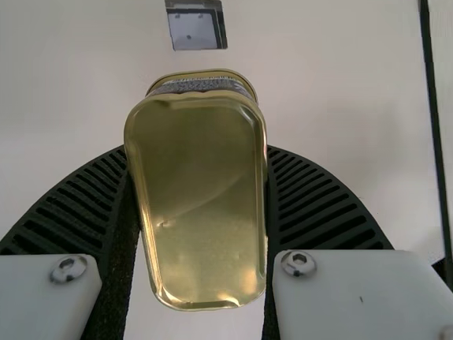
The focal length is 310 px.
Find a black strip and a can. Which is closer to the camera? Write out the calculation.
Black strip: at (425, 5), depth: about 48.5 cm
Can: at (195, 134), depth: about 10.3 cm
Comparison: 10.3 < 48.5
Closer to the camera: can
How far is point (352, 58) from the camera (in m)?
0.409
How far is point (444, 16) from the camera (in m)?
0.511
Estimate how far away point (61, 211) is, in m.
0.091
